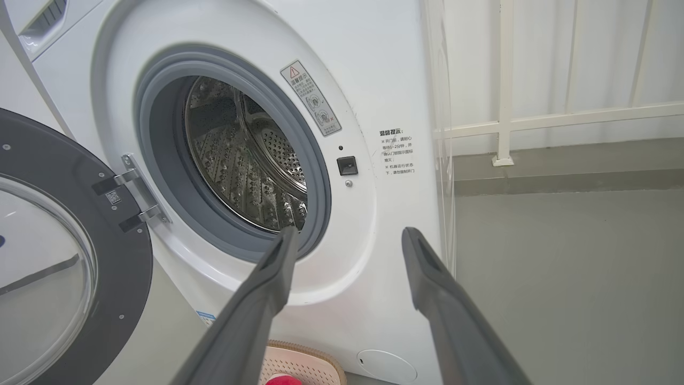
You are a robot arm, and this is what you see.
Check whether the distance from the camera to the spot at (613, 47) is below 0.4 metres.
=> no
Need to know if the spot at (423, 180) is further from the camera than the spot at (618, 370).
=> no
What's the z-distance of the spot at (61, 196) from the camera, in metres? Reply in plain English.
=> The spot at (61, 196) appears at a camera distance of 0.343 metres.
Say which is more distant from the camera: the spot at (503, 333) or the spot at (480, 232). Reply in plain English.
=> As for the spot at (503, 333) and the spot at (480, 232), the farther away is the spot at (480, 232).
